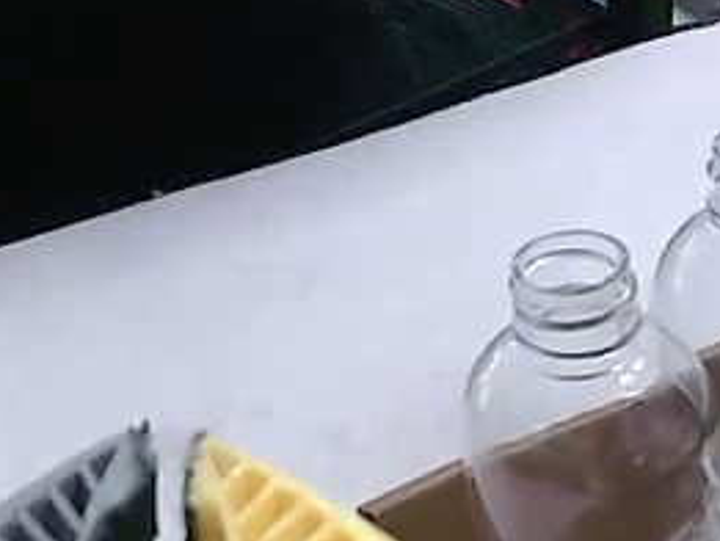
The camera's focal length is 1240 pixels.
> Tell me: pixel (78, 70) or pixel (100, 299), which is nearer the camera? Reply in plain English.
Depth-wise, of pixel (78, 70) and pixel (100, 299), the nearer is pixel (100, 299).
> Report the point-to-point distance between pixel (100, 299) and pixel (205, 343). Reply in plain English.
distance from pixel (100, 299) to pixel (205, 343) is roughly 6.2 centimeters
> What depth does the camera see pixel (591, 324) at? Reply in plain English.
Pixel (591, 324) lies at roughly 23.6 centimeters from the camera.
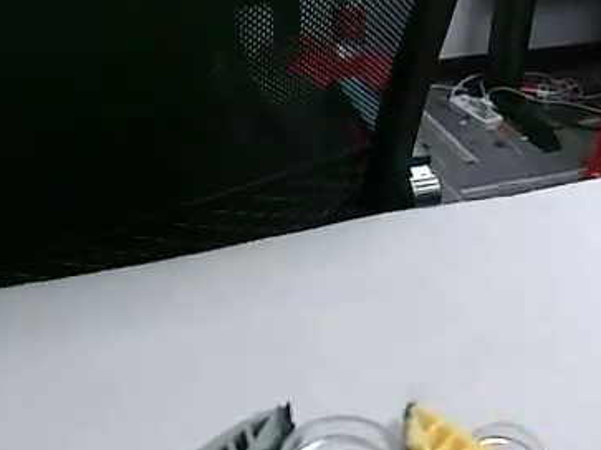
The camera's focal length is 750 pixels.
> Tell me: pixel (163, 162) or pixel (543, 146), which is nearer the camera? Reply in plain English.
Depth-wise, of pixel (163, 162) and pixel (543, 146), the nearer is pixel (163, 162).
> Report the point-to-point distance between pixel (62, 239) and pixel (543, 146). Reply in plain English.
distance from pixel (62, 239) to pixel (543, 146) is roughly 174.1 centimeters
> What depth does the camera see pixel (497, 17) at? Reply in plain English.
Pixel (497, 17) lies at roughly 239.4 centimeters from the camera.
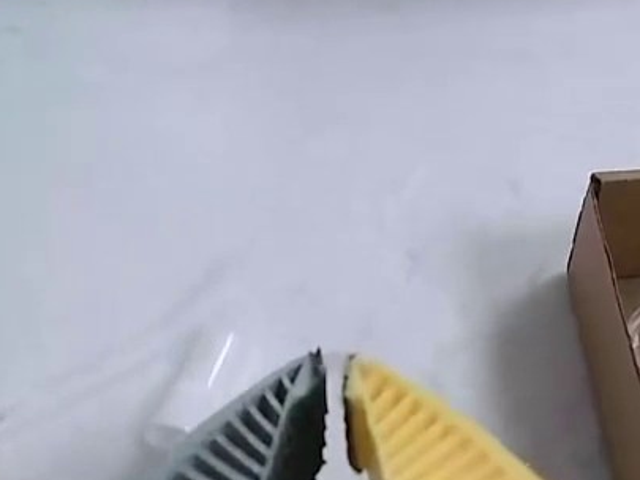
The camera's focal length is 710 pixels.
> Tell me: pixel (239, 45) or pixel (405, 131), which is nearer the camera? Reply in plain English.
Depth-wise, of pixel (239, 45) and pixel (405, 131), the nearer is pixel (405, 131).
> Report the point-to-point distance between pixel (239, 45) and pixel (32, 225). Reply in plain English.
distance from pixel (239, 45) to pixel (32, 225) is roughly 15.1 centimeters
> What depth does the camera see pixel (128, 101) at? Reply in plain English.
Pixel (128, 101) lies at roughly 37.4 centimeters from the camera.
